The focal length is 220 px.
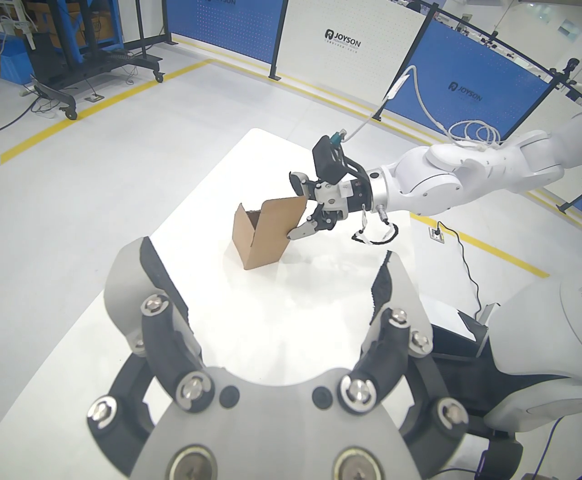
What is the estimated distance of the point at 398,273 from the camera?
10.3 centimetres

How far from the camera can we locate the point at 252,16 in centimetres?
233.3

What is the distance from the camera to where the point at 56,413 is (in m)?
0.238

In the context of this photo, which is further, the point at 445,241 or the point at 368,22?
the point at 368,22

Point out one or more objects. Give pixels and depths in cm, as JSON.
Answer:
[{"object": "brown corrugated carton", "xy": [265, 232], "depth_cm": 35.9}]

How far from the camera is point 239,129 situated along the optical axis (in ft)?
6.040

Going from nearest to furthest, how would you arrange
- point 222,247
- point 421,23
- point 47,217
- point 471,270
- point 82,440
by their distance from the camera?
point 82,440 → point 222,247 → point 47,217 → point 471,270 → point 421,23

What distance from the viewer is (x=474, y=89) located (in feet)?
7.136

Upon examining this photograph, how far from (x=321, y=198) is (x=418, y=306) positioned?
308 mm

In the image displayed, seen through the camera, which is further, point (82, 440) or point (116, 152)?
point (116, 152)

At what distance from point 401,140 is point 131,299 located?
313.8cm

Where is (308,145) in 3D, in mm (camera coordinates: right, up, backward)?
(277, 895, -1948)

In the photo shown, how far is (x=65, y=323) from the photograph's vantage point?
2.581ft

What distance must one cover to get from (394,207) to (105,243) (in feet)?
3.955

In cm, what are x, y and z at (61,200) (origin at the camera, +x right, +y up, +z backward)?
(-114.3, 23.4, -107.8)

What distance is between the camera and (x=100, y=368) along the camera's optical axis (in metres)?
0.281

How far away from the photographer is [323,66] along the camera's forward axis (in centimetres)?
251.7

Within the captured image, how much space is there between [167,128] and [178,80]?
981mm
